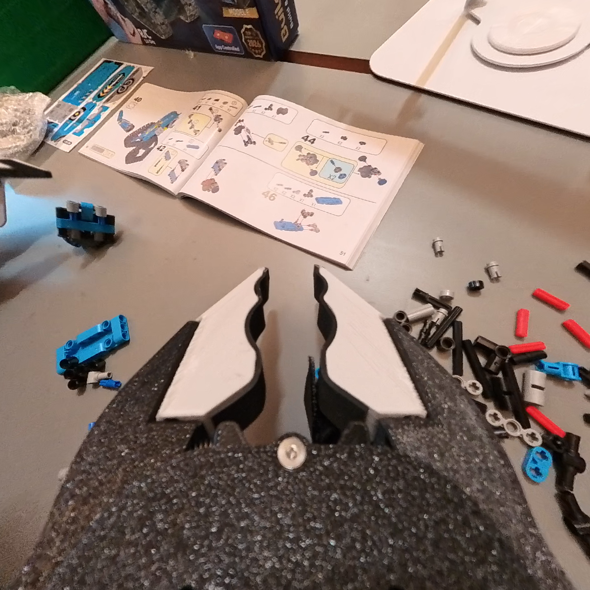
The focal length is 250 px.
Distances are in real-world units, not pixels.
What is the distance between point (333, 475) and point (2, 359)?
306mm

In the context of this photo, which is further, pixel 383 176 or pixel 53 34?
pixel 53 34

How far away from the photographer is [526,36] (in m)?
0.204

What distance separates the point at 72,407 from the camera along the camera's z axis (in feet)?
0.594

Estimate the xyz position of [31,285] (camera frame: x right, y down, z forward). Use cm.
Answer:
(-25.3, -0.9, 23.8)

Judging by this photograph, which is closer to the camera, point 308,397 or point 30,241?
point 308,397

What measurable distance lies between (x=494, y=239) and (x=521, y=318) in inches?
2.14

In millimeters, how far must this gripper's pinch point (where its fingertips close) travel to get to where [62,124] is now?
434

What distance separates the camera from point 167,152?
0.248 meters

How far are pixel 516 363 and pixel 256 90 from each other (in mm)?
340

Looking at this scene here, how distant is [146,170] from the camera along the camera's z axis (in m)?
0.246

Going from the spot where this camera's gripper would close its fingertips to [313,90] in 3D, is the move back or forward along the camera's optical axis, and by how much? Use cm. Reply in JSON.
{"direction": "forward", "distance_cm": 10.3}

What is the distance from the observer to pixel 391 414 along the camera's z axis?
0.063m

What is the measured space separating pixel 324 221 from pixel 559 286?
14.8 cm

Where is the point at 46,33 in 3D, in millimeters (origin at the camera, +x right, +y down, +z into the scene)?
(-358, -378, 357)

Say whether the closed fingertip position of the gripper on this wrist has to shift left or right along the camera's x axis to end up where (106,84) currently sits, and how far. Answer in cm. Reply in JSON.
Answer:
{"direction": "left", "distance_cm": 27.2}

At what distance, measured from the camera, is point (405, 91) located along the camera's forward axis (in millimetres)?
227

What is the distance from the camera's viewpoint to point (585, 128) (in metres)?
0.171

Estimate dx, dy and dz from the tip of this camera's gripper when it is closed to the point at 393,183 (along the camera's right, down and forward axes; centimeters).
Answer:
(7.7, -7.2, 4.0)

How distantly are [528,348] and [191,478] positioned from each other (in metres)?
0.167

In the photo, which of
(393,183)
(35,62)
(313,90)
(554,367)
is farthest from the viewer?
(35,62)

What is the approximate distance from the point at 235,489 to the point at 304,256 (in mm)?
156

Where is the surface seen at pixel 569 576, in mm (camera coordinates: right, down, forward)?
(114, 117, 103)

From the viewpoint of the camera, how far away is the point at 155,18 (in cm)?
32.0

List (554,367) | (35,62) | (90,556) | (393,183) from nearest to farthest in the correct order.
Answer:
1. (90,556)
2. (554,367)
3. (393,183)
4. (35,62)

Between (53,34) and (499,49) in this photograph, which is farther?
(53,34)

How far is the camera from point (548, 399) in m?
0.125
